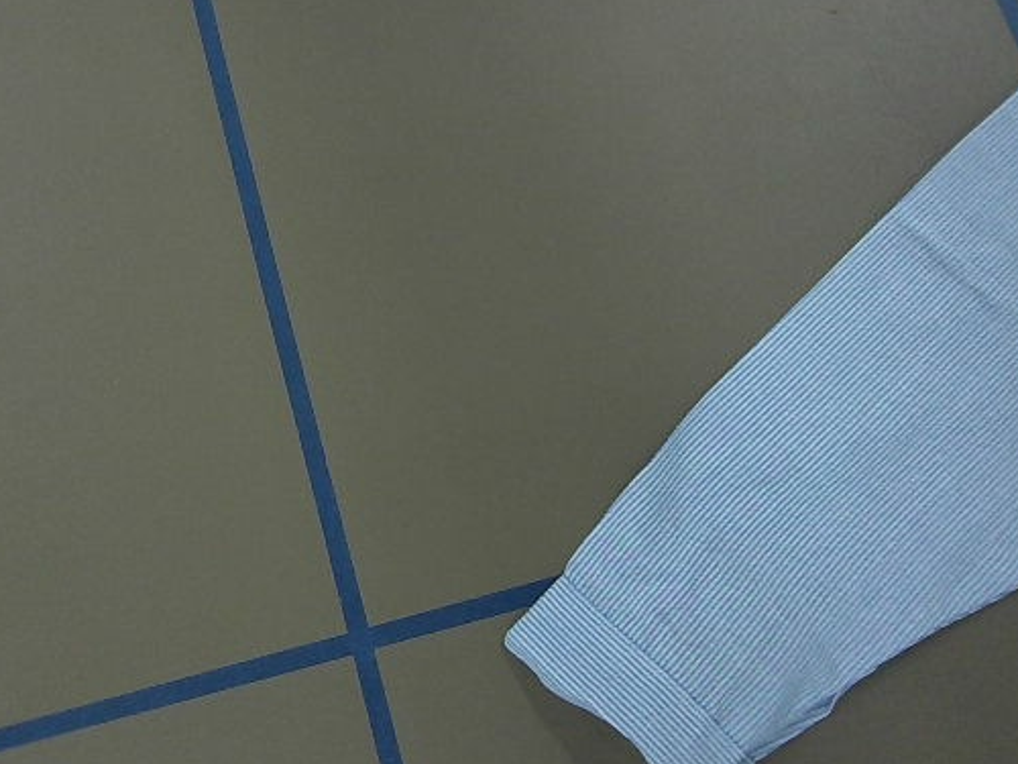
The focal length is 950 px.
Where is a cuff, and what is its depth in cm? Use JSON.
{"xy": [581, 655], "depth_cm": 42.2}
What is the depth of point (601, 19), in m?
0.496
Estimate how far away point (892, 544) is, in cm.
43.3
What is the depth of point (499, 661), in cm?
43.4
